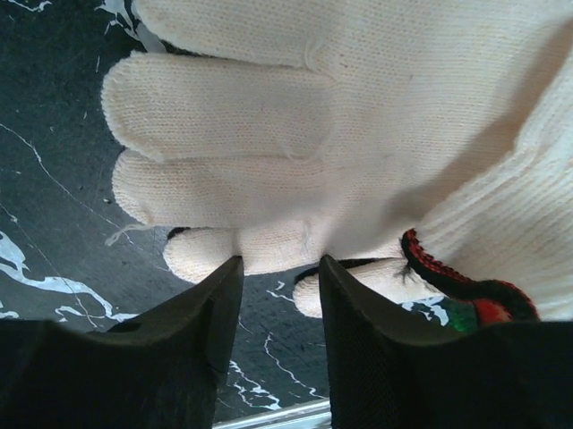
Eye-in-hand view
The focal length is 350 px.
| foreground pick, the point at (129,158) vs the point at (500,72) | the point at (500,72) |
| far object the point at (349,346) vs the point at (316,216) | the point at (316,216) |
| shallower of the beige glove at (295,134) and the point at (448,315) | the beige glove at (295,134) |
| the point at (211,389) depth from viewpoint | 8.1 cm |
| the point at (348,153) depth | 11.0 cm |
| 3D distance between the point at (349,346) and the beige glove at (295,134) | 6.2 cm |
